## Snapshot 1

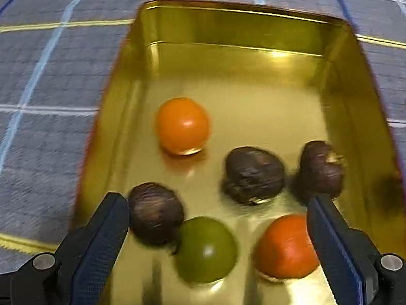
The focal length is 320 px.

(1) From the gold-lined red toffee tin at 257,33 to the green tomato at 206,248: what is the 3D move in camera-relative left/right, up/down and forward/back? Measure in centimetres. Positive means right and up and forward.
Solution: -4.0, -13.6, -11.7
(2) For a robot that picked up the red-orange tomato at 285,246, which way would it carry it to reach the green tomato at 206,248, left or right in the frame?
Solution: left
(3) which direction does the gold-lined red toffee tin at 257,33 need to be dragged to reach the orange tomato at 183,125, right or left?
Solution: left
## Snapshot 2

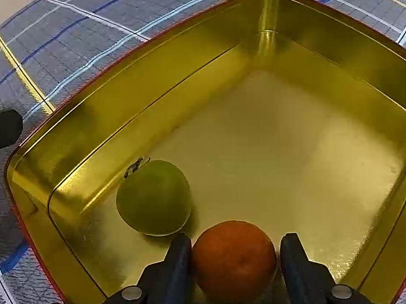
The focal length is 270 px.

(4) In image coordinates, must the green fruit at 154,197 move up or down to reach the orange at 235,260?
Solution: down
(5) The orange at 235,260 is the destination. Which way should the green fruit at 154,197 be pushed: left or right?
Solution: right
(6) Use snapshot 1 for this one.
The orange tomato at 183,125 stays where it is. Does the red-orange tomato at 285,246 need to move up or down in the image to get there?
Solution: up
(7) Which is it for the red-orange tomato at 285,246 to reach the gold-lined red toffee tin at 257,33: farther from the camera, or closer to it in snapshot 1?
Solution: farther
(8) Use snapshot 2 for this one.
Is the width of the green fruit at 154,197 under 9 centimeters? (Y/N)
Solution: Y
